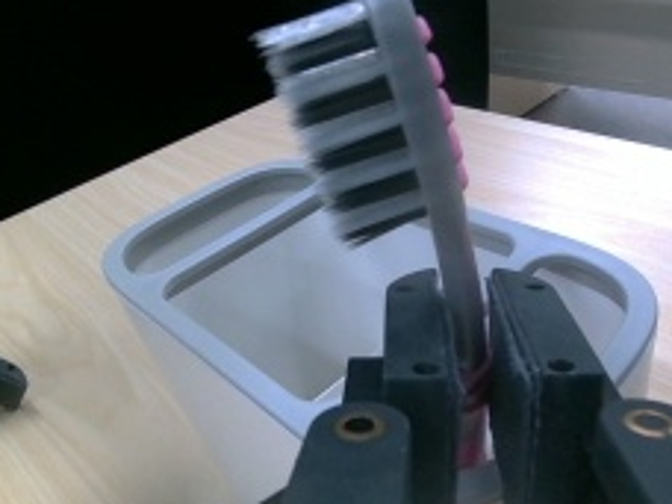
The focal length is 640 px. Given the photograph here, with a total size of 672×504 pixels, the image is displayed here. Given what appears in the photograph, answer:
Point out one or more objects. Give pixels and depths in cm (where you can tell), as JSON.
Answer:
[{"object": "holder", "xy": [228, 331]}, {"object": "toothbrush", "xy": [405, 122], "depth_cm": 8.0}]

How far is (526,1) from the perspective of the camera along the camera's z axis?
154.6cm

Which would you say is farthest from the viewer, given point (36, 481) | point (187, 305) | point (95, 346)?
point (95, 346)

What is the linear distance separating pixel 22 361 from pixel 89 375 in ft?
0.163

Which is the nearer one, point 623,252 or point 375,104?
point 375,104

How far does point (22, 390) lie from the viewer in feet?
1.039

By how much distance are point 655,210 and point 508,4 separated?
4.581 ft

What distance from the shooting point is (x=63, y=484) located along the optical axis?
27.8 cm

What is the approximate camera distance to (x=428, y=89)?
0.079 meters

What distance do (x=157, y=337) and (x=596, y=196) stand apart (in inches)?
11.47

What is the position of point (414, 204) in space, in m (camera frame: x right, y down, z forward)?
(0.011, -0.006, 0.088)

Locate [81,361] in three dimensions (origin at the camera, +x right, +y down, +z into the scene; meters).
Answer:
(-0.132, 0.057, 0.349)

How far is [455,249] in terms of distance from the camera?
87mm

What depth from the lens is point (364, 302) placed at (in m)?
0.227

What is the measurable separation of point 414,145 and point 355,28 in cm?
1.7

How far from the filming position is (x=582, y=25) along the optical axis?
1.464 m

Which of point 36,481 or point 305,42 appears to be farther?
point 36,481

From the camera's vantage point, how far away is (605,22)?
55.81 inches
